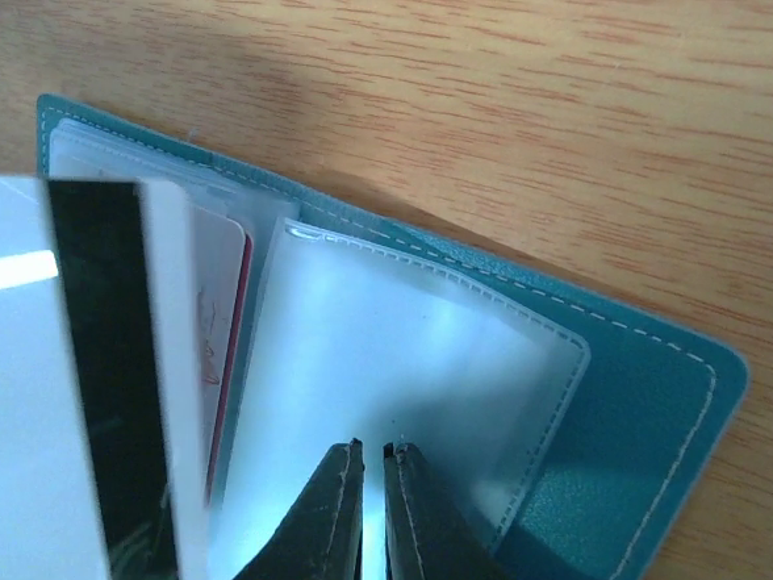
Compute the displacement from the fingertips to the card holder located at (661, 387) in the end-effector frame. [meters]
Relative to the jaws and in their own frame, the card holder located at (661, 387) is 0.042 m right, 0.027 m up and 0.010 m back.
